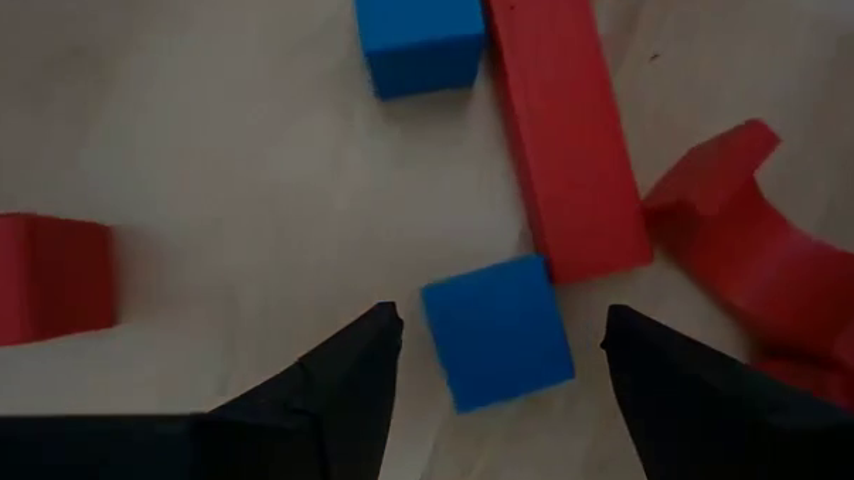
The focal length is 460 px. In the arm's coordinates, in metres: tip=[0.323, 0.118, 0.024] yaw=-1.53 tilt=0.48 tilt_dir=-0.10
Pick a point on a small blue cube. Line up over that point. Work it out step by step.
Small blue cube: pixel (497, 333)
Going straight down, the gripper lands at: (495, 322)
Offset right in the picture ≈ 0.000 m
Offset up in the picture ≈ -0.002 m
Picture right, in the arm's axes = (cos(yaw), sin(yaw)) = (cos(-1.53), sin(-1.53)) = (0.041, -0.999)
Picture up, in the arm's axes = (-sin(yaw), cos(yaw)) = (0.999, 0.041)
Move = offset right * picture right + offset up * picture up = 0.000 * (0.041, -0.999) + (-0.002) * (0.999, 0.041) = (-0.002, 0.000) m
Goal = tip + move = (0.323, 0.118) + (-0.002, 0.000) = (0.321, 0.118) m
Length of the move = sqrt((-0.002)^2 + 0.000^2) = 0.002 m
Already lined up (within 0.02 m)? 0.002 < 0.02, so yes
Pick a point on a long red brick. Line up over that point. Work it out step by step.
Long red brick: pixel (564, 130)
Going straight down, the gripper lands at: (495, 322)
Offset right in the picture ≈ 0.020 m
Offset up in the picture ≈ 0.052 m
Picture right, in the arm's axes = (cos(yaw), sin(yaw)) = (cos(-1.53), sin(-1.53)) = (0.041, -0.999)
Picture up, in the arm's axes = (-sin(yaw), cos(yaw)) = (0.999, 0.041)
Move = offset right * picture right + offset up * picture up = 0.020 * (0.041, -0.999) + 0.052 * (0.999, 0.041) = (0.053, -0.018) m
Goal = tip + move = (0.323, 0.118) + (0.053, -0.018) = (0.376, 0.100) m
Length of the move = sqrt(0.053^2 + (-0.018)^2) = 0.056 m
Already lined up (within 0.02 m)? 0.056 >= 0.02, so no
